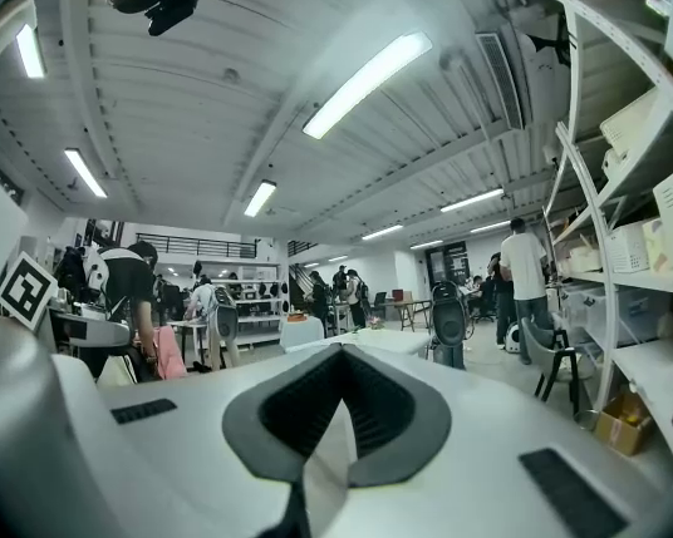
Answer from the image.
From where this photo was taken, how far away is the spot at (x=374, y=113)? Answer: The distance from the camera to the spot at (x=374, y=113) is 157 centimeters.
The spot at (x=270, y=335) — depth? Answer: The spot at (x=270, y=335) sits 409 centimeters from the camera.
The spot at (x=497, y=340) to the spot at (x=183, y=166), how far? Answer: The estimated distance from the spot at (x=183, y=166) to the spot at (x=497, y=340) is 540 centimeters.
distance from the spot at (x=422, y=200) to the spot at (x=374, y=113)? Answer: In the real scene, the spot at (x=422, y=200) and the spot at (x=374, y=113) are separated by 252 centimeters, point to point.
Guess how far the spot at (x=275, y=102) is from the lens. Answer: Seen from the camera, the spot at (x=275, y=102) lies at a depth of 137 centimeters.
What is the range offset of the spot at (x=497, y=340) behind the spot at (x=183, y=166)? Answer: Behind the spot at (x=183, y=166), at a greater camera distance, sits the spot at (x=497, y=340), by 33 centimeters.
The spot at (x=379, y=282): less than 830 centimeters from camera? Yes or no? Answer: Yes.
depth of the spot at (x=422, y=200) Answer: In camera coordinates, the spot at (x=422, y=200) has a depth of 364 centimeters.
